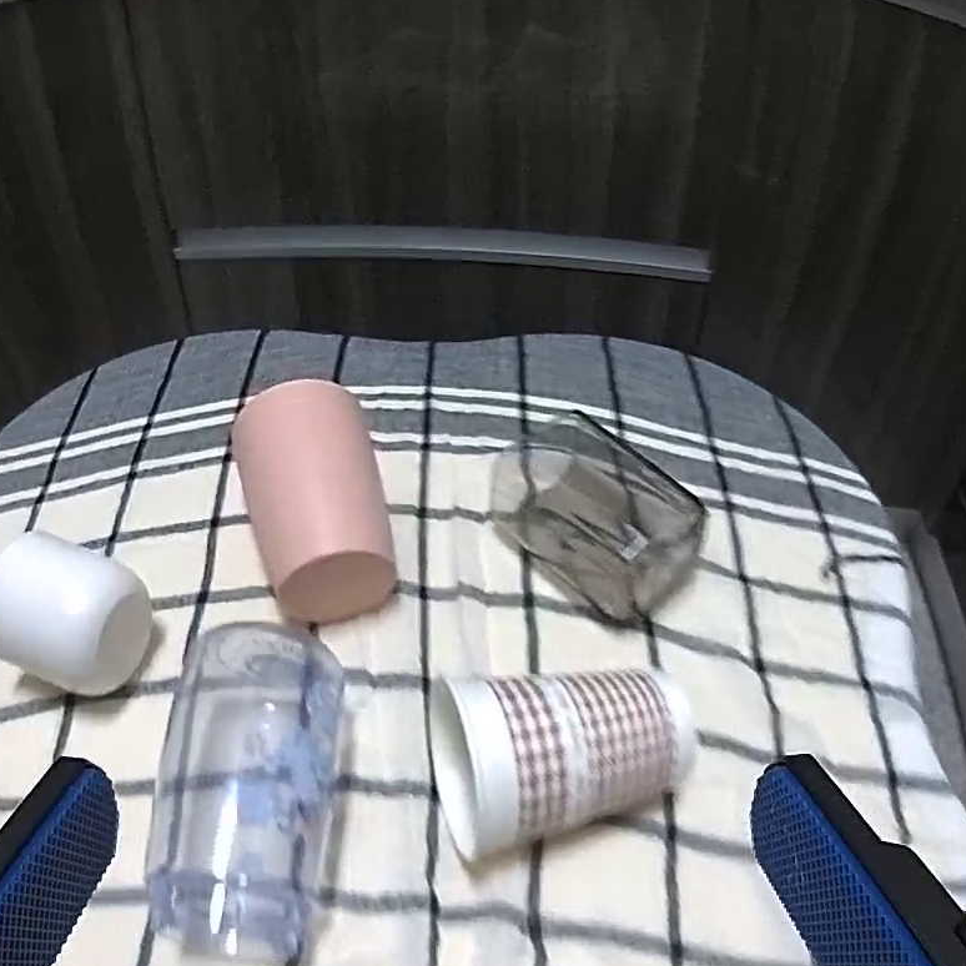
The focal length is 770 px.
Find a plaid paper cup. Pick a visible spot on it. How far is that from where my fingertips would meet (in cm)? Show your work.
Where the fingertips would meet: pixel (438, 753), depth ≈ 12.9 cm
Plaid paper cup: pixel (536, 758), depth ≈ 25.6 cm
Ahead = object depth - fingertip depth = 25.6 - 12.9 = 12.7 cm
Right of the fingertips ≈ 3.5 cm
Down from the fingertips ≈ 3.8 cm
Total distance = √(ahead² + right² + down²) = √(12.7² + 3.5² + 3.8²) = 13.7 cm
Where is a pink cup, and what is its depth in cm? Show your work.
Position in the image: (307, 466)
Opposite edges: (286, 382), (345, 618)
Span in pixels = √((345 - 286)² + (618 - 382)²) = 243 px
Physical span ≈ 12.0 cm
Distance = focal length × physical span / span in pixels = 770 × 12.0 / 243 = 38.0 cm
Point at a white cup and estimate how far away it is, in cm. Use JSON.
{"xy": [64, 612], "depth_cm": 30.3}
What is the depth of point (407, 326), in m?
0.83
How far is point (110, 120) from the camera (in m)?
0.66
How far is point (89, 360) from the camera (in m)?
0.92
